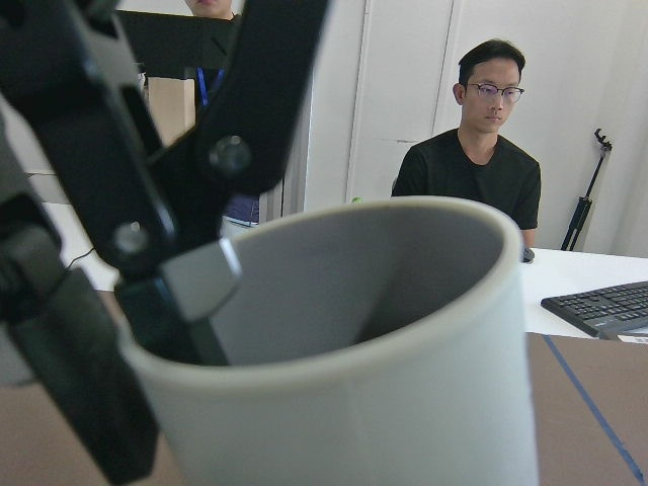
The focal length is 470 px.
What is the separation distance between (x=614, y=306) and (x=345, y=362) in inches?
44.05

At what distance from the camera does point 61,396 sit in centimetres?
9.0

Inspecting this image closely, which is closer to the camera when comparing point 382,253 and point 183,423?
point 183,423

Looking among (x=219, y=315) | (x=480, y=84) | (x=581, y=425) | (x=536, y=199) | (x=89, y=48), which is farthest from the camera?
(x=536, y=199)

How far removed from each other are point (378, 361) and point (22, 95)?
0.069 metres

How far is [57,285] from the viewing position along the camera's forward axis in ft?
0.287

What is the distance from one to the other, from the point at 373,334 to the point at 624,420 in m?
0.535

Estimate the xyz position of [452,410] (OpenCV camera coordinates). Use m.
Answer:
(0.022, 0.029, 0.081)

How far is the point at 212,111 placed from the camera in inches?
3.05

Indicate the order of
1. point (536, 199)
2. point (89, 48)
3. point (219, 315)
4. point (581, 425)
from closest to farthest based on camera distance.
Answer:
1. point (89, 48)
2. point (219, 315)
3. point (581, 425)
4. point (536, 199)

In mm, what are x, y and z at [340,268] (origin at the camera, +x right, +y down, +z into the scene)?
(5, 8, 145)

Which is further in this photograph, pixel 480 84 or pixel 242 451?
pixel 480 84

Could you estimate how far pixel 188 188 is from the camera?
8.4 cm

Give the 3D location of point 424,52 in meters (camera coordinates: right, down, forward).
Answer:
(0.491, -0.935, 2.310)

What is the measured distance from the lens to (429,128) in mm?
2434

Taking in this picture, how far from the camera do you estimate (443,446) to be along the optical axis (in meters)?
0.082

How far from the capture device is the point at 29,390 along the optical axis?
50.4 cm

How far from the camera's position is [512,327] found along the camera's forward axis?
0.302 feet

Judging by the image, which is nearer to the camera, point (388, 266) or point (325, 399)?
point (325, 399)

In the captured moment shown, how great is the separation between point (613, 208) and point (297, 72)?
265.7 centimetres

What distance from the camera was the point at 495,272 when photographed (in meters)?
0.093

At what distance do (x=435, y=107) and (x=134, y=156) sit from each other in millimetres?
2489

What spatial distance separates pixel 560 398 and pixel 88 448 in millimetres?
589
